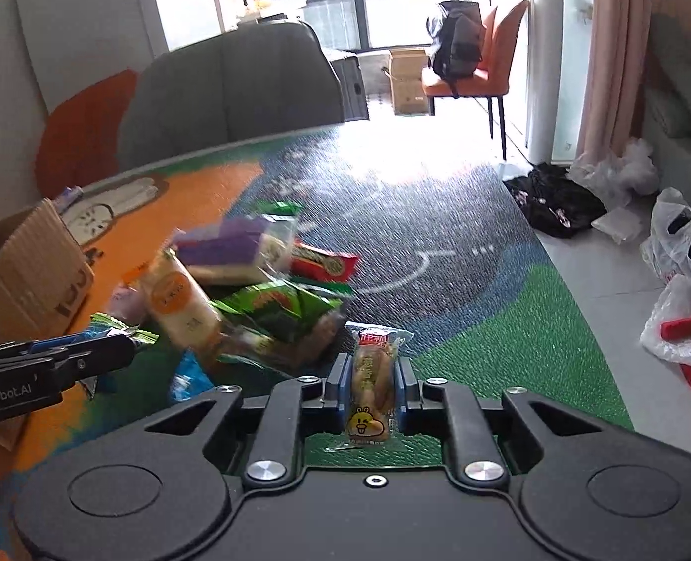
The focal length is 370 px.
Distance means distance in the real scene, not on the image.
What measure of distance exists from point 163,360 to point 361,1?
316.9 cm

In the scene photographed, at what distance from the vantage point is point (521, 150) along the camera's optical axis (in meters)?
1.79

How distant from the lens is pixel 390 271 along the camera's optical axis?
0.26 metres

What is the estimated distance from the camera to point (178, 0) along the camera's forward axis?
771 mm

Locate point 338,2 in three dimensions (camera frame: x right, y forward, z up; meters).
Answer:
(-0.110, 2.410, 2.257)

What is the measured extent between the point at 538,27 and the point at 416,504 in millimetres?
1873

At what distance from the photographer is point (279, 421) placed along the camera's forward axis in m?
0.08

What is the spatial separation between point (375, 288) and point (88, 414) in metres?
0.23

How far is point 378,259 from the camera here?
0.898 ft

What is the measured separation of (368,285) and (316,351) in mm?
67

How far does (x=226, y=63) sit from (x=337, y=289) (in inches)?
24.83

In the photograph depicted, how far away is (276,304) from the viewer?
0.597 feet

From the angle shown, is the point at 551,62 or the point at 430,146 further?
the point at 551,62

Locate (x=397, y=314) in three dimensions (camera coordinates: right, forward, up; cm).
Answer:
(3.3, 23.3, -2.1)

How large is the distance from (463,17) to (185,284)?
1789 millimetres

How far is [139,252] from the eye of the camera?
1.118 feet

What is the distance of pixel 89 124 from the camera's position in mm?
784

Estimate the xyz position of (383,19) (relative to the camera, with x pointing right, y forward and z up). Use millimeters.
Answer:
(269, 2510, 2154)

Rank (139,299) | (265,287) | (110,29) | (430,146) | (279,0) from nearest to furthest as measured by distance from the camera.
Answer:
(265,287) → (139,299) → (430,146) → (110,29) → (279,0)

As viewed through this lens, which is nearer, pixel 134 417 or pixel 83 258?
pixel 134 417

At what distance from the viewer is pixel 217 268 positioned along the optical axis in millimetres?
252

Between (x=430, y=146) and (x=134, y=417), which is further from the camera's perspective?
(x=430, y=146)

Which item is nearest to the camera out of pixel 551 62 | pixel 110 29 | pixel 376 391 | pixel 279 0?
pixel 376 391
